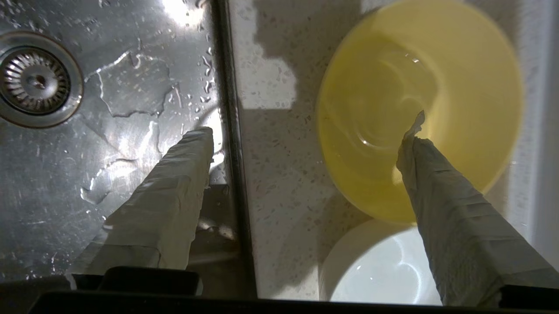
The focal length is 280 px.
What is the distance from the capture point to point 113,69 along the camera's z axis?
0.360 m

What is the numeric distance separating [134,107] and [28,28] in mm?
154

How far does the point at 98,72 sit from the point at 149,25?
3.52 inches

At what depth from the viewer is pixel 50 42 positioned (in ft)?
1.142

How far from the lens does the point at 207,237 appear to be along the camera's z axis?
0.398m

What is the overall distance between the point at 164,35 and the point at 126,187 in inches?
8.18

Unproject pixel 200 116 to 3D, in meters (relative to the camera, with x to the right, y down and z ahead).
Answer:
(-0.109, -0.055, 0.376)

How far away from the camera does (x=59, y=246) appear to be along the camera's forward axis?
0.374m

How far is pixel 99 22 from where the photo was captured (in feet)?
1.155

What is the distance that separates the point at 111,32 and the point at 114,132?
0.419 feet

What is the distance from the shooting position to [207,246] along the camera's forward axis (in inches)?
15.71

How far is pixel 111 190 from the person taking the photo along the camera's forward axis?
0.376 m

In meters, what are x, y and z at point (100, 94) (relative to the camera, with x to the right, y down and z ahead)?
(-0.237, -0.082, 0.363)

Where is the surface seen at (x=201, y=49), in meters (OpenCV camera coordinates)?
(-0.105, -0.142, 0.366)

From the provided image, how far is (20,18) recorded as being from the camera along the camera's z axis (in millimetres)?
340

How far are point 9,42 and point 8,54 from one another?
0.014m

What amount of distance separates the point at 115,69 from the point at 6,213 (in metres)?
0.239

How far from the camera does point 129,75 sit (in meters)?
0.363
